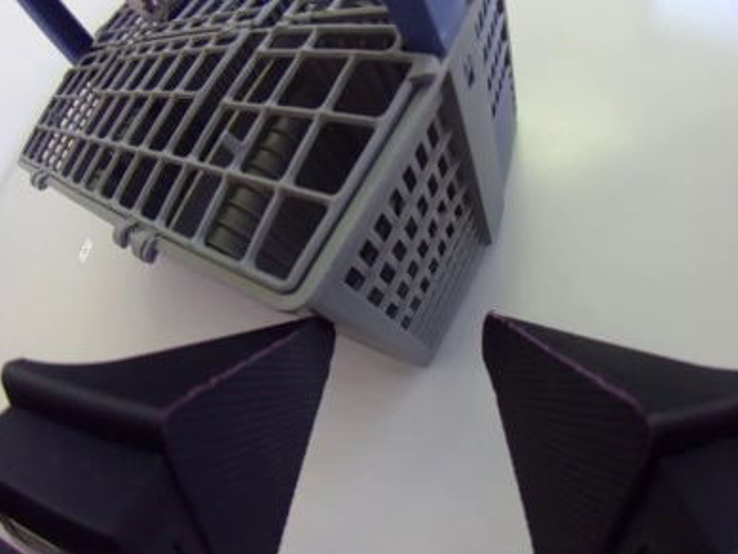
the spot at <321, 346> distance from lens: 4.1 in.
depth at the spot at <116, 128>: 5.1 in.
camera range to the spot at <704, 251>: 6.1 in.
